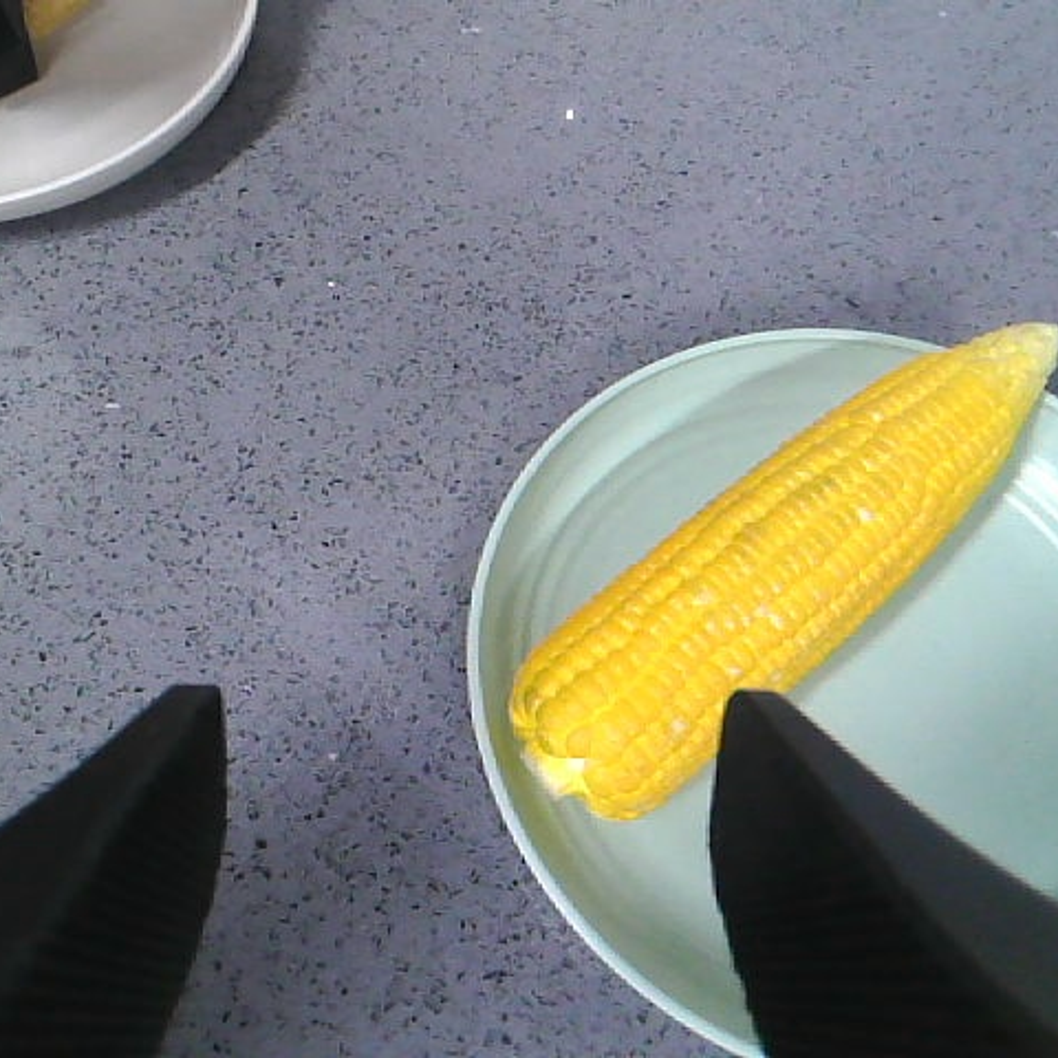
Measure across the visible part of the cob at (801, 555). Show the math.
True span: about 4.5 cm
Edges: (737, 484), (861, 622)
Span in the image = sqrt((861 - 737)^2 + (622 - 484)^2) = 186 px
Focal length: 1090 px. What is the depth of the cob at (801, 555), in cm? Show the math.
Distance = focal length * true span / span in the image = 1090 * 4.5 / 186 = 26.4 cm
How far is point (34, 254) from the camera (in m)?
0.375
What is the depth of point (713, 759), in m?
0.277
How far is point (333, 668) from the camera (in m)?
0.303
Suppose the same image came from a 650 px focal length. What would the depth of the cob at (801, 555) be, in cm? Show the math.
Distance = focal length * true span / span in the image = 650 * 4.5 / 186 = 15.7 cm
